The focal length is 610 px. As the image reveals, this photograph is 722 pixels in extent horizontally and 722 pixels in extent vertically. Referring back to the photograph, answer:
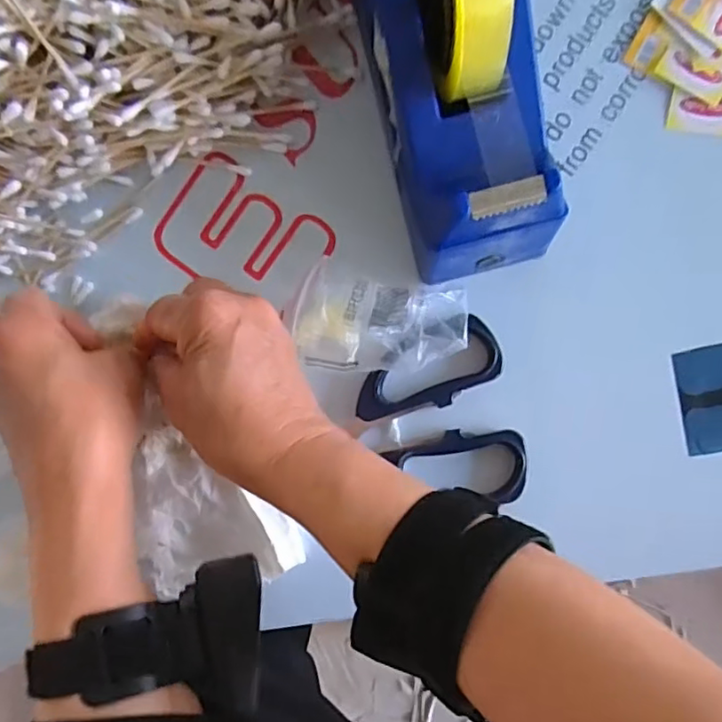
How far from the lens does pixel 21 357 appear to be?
10.75 inches

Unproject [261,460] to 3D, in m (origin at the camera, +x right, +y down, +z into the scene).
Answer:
(-0.042, 0.044, 0.258)

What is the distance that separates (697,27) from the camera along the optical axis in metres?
0.350

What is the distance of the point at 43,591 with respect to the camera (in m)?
0.246

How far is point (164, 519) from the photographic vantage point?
341 millimetres

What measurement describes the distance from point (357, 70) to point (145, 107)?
0.393 ft

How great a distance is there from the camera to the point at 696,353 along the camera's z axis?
34.4 cm

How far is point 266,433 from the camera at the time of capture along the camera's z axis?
0.260m

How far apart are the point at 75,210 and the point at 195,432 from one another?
176mm

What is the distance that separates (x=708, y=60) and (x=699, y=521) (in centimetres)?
25.4

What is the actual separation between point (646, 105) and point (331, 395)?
0.785 ft

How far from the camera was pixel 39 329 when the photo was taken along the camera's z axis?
28.6 centimetres

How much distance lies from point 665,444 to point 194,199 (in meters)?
0.308

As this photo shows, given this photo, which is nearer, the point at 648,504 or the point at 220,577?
the point at 220,577

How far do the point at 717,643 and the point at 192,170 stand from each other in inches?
31.65

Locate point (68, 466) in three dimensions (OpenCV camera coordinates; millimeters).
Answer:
(-124, 47, 260)

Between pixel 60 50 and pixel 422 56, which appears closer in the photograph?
pixel 422 56

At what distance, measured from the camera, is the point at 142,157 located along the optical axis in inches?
14.50

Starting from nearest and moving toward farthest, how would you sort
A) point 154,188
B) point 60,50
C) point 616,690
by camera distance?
point 616,690 < point 60,50 < point 154,188

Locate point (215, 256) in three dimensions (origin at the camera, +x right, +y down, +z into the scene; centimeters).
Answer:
(-8.4, -5.8, 36.7)

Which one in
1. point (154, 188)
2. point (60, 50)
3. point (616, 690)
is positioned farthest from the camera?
point (154, 188)

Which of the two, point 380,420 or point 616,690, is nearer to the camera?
point 616,690

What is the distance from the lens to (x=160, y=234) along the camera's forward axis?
0.372 m
